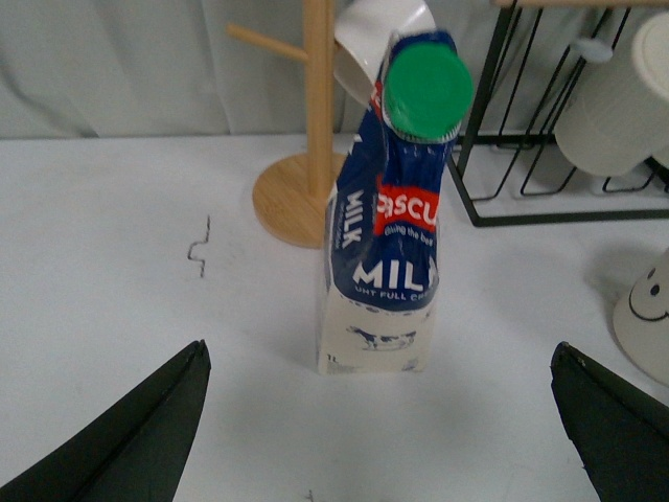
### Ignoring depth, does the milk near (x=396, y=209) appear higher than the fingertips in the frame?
Yes.

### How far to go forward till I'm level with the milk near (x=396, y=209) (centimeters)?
7.1 centimeters along the approach axis.

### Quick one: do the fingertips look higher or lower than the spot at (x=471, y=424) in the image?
The fingertips are higher in the image.

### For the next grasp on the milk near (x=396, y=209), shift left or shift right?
Looks like right.

